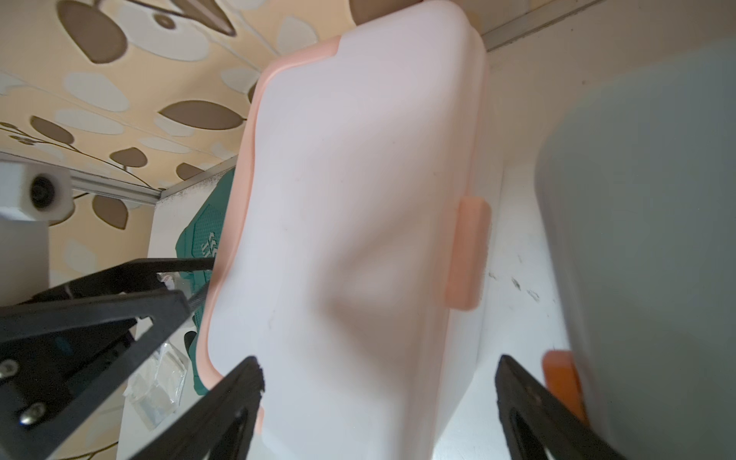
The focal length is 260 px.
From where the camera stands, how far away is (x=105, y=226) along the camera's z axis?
2.003 ft

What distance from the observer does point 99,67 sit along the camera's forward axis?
0.30 metres

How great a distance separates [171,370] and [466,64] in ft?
2.06

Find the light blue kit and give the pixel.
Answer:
(645, 199)

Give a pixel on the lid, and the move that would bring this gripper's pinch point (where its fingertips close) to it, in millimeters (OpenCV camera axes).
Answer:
(358, 199), offset (-8, -63, 26)

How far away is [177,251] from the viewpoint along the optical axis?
426 millimetres

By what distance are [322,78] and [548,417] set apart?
0.552 feet

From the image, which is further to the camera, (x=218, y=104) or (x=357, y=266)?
(x=218, y=104)

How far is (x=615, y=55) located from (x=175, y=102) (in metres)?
0.49

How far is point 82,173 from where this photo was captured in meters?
0.56

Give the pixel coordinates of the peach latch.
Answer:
(465,254)

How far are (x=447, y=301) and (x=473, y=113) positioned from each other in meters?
0.07

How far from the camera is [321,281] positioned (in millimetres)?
124

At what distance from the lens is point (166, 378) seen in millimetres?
475

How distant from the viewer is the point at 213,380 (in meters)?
0.15

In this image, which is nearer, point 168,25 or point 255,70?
point 168,25

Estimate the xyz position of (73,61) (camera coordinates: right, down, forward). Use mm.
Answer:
(-344, -175, 294)

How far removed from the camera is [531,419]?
76 millimetres

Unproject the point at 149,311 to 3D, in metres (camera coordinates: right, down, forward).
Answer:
(-0.136, 0.048, 0.156)

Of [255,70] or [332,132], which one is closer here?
[332,132]
